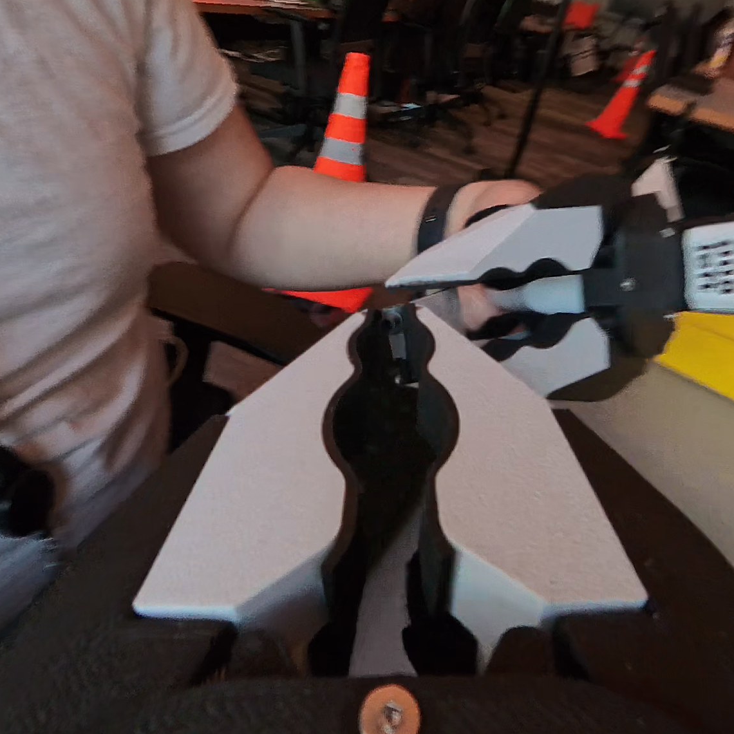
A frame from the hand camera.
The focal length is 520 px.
how far away is the spot at pixel (x=93, y=252) from the camera in this shot
Answer:
26.8 cm
Compute the depth of the spot at pixel (x=416, y=301) in camera coordinates.
Answer:
26.7 cm
Please identify which of the spot at pixel (x=51, y=244) and the spot at pixel (x=376, y=194) is nearest the camera.
Answer:
The spot at pixel (x=51, y=244)
Compute the norm of the vector from the spot at pixel (x=93, y=252) to the spot at pixel (x=514, y=191).
Answer:
22.3 cm
Need depth of the spot at pixel (x=389, y=615) from the camera.
Answer:
23.8 cm
Of the two, the spot at pixel (x=514, y=191) and the spot at pixel (x=322, y=451), which one is farther back?
Answer:
The spot at pixel (x=514, y=191)
How far are the spot at pixel (x=416, y=301) and the spot at pixel (x=376, y=194) from each other?
Answer:
13.8 cm
